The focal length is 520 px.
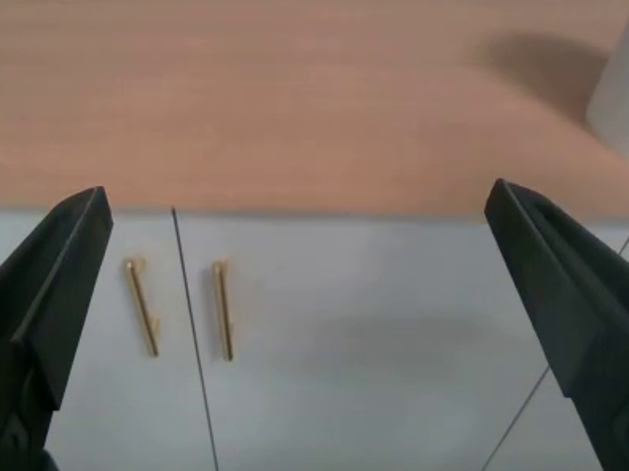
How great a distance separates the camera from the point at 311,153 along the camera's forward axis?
44.5 cm

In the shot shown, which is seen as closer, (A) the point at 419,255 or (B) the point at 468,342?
(A) the point at 419,255

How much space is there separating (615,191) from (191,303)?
37.8cm

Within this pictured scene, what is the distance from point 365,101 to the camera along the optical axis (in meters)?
0.52

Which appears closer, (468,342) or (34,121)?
(34,121)

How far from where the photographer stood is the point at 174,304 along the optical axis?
0.50m

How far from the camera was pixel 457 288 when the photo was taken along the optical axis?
0.51 m

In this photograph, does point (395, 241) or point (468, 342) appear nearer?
point (395, 241)

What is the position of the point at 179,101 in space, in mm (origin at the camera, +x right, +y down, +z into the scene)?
(-134, -133, 503)

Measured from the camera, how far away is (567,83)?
0.58 metres

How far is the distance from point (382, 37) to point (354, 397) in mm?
455

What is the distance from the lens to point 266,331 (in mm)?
550

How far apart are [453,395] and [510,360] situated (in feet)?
0.32

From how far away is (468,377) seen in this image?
64.5 cm

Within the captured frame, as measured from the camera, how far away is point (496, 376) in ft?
2.12

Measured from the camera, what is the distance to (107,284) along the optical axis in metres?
0.47

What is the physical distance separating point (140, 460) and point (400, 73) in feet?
2.30

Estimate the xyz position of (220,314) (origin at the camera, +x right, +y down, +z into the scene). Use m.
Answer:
(-0.089, 0.074, 0.485)

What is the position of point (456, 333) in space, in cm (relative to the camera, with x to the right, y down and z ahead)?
(14.8, 10.4, 57.0)

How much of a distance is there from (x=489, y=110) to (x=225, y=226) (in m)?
0.29

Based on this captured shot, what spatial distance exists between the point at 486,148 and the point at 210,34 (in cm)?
36.9
